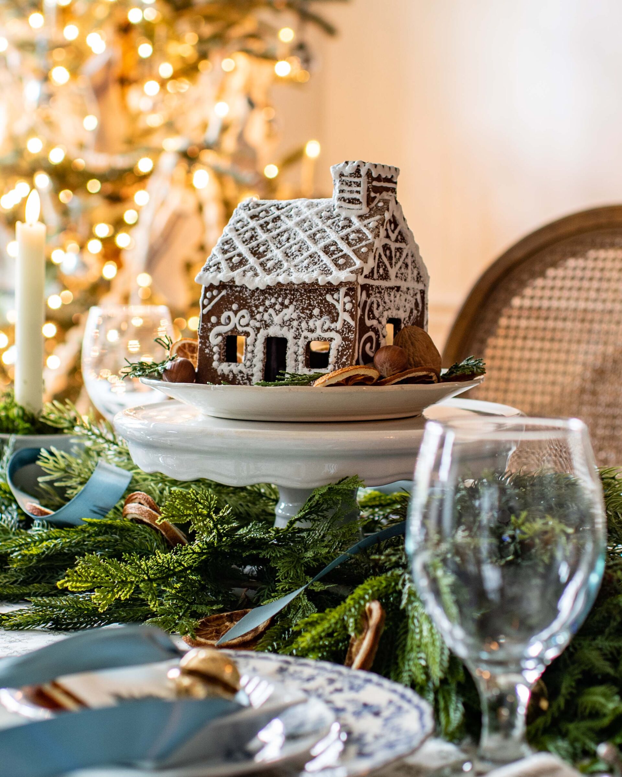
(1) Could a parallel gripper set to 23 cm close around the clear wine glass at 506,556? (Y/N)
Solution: Y
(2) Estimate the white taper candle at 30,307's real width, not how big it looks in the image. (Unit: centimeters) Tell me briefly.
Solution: Around 2.4 cm, I'd say.
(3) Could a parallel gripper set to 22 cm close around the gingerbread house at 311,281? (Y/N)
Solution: Y
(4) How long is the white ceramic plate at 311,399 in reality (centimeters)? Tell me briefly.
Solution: Approximately 23.7 cm.
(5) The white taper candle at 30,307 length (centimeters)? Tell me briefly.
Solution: 20.2 cm or so.
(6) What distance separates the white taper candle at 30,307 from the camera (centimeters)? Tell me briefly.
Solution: Approximately 120.1 cm.
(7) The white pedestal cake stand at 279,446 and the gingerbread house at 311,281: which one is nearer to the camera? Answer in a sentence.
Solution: The white pedestal cake stand is closest.
